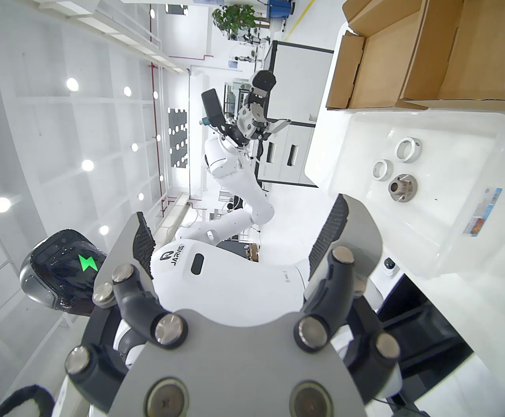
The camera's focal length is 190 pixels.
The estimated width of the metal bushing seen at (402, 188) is 0.054 m.
